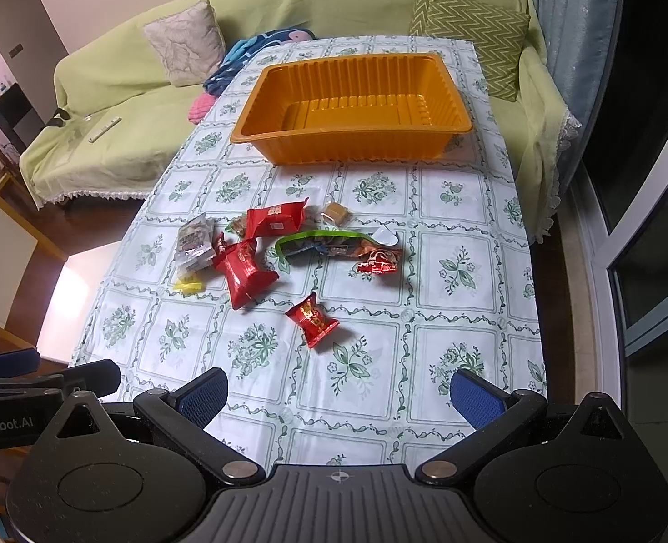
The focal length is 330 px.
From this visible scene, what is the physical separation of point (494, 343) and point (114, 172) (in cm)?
170.9

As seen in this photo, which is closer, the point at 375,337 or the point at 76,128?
the point at 375,337

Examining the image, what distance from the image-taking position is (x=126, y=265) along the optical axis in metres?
0.37

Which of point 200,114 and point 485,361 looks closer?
point 485,361

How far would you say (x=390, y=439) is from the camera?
9.21 inches

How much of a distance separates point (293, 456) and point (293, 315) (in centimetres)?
12.3

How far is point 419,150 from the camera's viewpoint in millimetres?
379

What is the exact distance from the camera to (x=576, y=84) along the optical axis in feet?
2.51

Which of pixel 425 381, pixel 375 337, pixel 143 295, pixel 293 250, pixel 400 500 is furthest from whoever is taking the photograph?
pixel 143 295

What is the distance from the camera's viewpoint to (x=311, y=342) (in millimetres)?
282

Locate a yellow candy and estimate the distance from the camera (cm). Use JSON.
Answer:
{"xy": [189, 287], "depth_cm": 33.1}

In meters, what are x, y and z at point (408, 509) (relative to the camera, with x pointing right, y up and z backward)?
(0.012, -0.038, -0.044)

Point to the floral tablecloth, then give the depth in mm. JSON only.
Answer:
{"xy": [459, 267], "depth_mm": 309}

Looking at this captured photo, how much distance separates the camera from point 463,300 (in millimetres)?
290

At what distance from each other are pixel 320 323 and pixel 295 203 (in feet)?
0.45

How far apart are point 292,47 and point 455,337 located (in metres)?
0.71

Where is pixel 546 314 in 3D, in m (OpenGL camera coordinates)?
(0.744, -0.142, -1.019)

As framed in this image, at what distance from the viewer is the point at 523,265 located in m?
0.32

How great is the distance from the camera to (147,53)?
4.454ft
